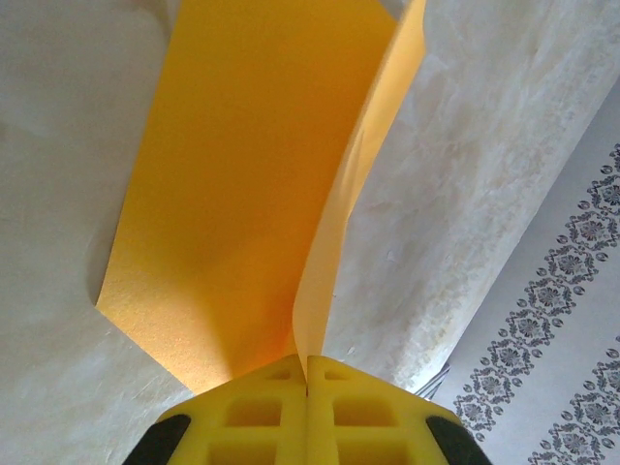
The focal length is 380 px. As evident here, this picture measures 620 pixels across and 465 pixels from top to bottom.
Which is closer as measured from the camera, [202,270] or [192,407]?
[192,407]

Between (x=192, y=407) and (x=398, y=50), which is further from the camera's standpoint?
(x=398, y=50)

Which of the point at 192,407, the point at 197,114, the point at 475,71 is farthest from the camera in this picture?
the point at 475,71

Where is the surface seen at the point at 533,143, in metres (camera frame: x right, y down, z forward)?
(0.209, -0.084, 0.343)

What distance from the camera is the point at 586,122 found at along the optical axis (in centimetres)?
49.9

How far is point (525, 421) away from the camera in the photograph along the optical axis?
61.6 centimetres

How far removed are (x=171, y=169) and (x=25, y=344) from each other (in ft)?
0.169

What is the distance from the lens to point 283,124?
0.356 feet

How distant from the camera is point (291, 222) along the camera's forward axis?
0.132m

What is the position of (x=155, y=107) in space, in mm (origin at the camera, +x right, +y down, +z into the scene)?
(-32, -27, 81)

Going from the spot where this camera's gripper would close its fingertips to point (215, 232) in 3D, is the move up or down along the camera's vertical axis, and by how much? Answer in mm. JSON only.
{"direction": "up", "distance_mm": 35}

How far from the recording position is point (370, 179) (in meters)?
0.161

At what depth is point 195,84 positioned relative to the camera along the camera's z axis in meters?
0.084

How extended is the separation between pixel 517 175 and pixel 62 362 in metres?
0.385

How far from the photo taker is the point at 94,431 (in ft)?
0.374

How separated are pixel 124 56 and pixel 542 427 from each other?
75.4 cm

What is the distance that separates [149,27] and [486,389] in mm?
740

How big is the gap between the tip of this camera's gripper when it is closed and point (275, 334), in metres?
0.067

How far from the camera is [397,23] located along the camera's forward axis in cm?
12.4

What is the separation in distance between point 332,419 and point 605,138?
697 mm

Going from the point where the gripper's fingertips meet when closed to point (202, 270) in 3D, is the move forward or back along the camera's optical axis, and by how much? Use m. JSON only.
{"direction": "forward", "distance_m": 0.019}

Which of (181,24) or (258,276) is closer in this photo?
(181,24)

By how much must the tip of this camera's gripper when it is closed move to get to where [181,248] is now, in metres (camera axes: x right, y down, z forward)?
(-0.034, -0.031, 0.010)

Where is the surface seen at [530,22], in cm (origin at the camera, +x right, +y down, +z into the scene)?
(12.4, -11.6, 20.6)

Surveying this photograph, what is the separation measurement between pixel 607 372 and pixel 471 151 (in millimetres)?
537

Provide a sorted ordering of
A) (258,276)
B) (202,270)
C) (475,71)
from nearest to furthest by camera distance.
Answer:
(202,270), (258,276), (475,71)

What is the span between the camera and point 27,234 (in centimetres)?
7.5
